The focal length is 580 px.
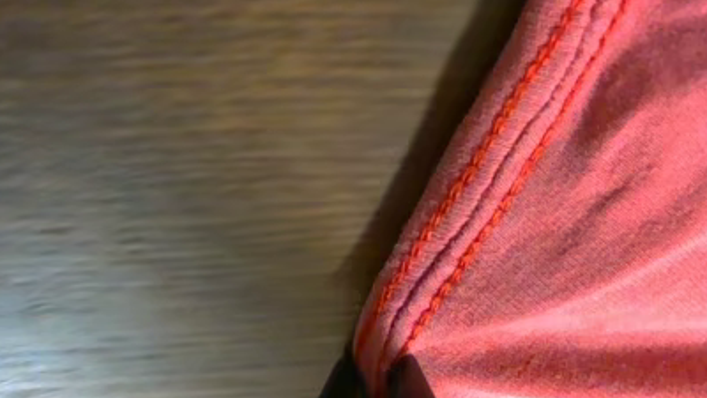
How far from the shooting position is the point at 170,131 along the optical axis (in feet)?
0.28

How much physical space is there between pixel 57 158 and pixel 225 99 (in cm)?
2.6

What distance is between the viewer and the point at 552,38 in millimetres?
80

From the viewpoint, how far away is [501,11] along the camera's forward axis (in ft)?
0.26

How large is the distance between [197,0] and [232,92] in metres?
0.01

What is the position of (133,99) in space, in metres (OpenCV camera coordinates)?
(-0.031, -0.014, 0.083)

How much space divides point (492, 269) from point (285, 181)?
36 millimetres

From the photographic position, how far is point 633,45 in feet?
0.27

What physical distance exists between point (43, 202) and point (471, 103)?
0.07 m

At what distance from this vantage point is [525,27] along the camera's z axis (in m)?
0.08

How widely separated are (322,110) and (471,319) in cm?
4.2

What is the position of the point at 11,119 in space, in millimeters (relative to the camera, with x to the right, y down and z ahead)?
(-48, -11, 83)

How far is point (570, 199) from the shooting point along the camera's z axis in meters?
0.09

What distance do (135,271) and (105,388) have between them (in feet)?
0.08

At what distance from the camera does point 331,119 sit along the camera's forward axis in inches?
3.34

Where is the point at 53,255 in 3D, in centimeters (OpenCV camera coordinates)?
(-4.6, 0.9, 9.1)

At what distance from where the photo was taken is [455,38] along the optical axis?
8.1 centimetres

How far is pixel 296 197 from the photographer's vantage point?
89 millimetres
